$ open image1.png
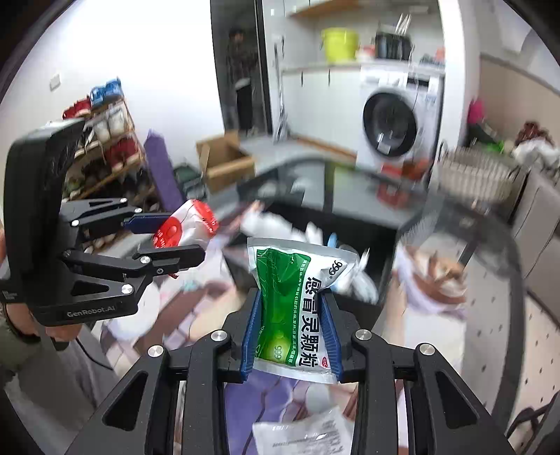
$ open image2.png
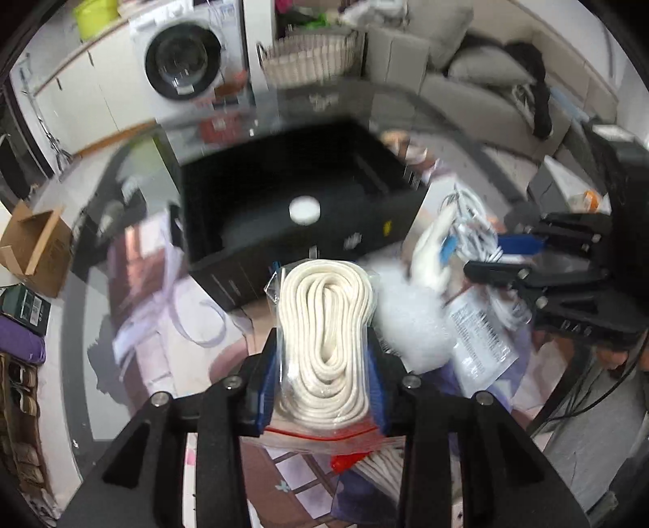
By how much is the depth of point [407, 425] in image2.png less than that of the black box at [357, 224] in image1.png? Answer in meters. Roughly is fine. 0.20
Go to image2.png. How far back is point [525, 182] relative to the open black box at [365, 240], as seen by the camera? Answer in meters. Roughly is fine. 0.84
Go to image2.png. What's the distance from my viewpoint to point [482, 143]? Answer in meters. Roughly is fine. 1.11
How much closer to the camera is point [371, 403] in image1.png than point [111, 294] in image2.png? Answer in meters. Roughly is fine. 0.15
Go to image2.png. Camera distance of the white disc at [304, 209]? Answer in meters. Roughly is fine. 0.24
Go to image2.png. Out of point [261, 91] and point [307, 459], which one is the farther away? point [261, 91]
